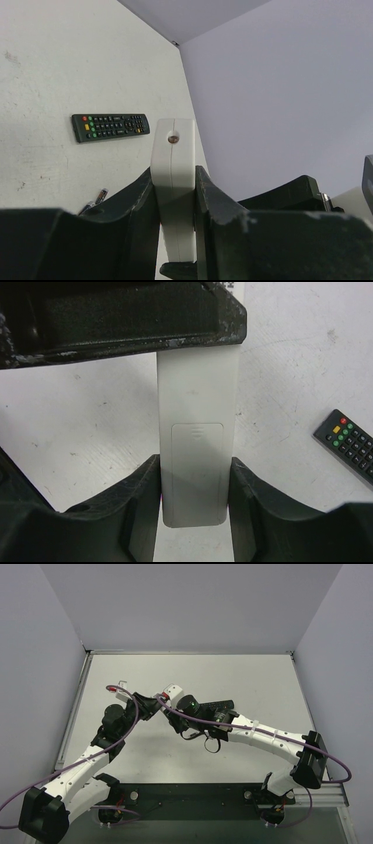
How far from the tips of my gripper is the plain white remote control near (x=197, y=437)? 0.03 meters.
